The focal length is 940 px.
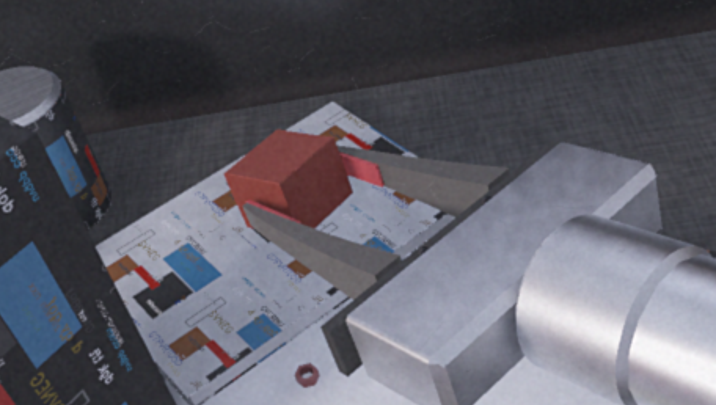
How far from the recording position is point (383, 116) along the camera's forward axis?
74.9cm

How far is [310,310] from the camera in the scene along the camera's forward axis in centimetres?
58.9

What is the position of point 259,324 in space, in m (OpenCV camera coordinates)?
(-0.062, 0.077, 0.587)

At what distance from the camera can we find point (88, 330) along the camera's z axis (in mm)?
464

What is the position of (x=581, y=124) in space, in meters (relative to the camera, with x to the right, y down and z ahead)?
(0.168, -0.058, 0.705)

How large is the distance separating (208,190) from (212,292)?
10.3 centimetres

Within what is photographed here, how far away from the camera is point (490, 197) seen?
34.8 centimetres

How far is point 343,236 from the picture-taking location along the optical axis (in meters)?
0.634

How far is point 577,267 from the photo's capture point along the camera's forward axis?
0.920 feet

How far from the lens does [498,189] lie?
1.161 ft

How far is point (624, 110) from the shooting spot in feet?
2.327

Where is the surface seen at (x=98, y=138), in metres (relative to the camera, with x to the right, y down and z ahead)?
(-0.215, -0.052, 0.786)

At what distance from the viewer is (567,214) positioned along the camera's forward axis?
0.321m
